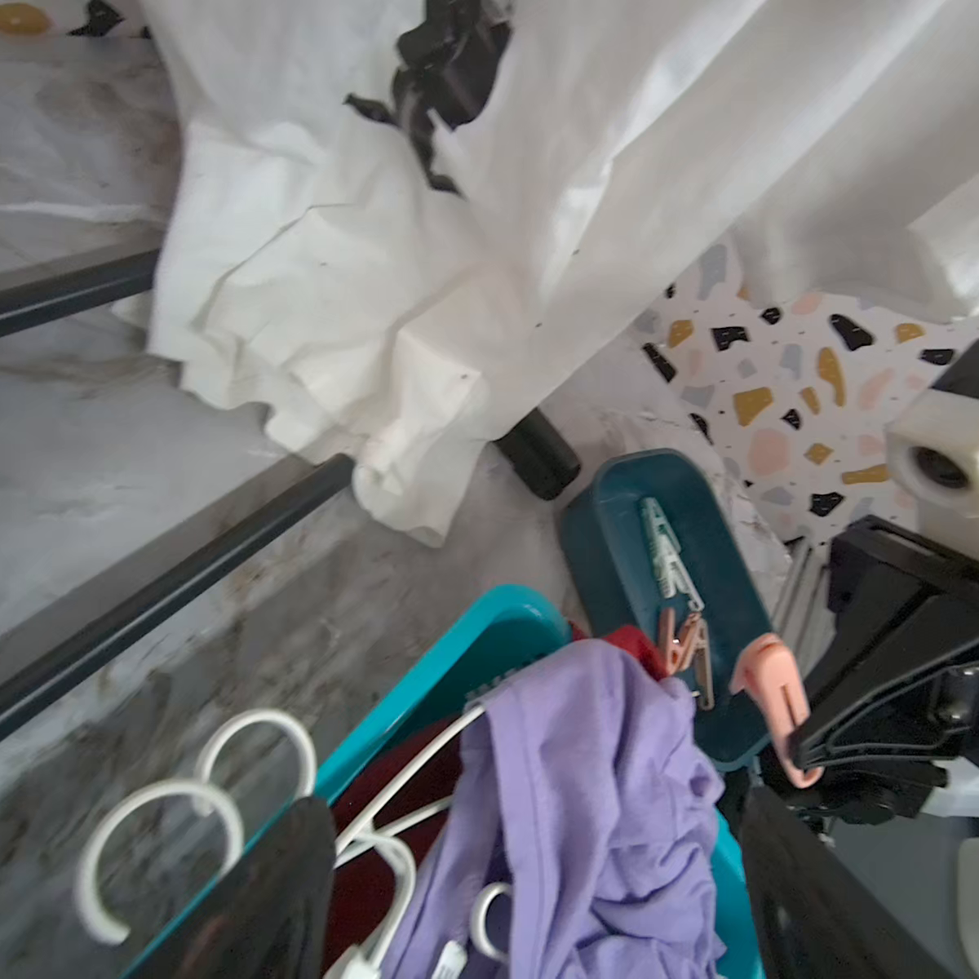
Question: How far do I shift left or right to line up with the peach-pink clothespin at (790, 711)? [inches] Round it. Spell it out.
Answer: Right four inches

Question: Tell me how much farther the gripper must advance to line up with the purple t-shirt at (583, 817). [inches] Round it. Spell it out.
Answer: Four inches

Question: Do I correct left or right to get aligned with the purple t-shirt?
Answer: Right

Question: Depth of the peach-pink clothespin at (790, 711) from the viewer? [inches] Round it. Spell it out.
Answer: Eight inches

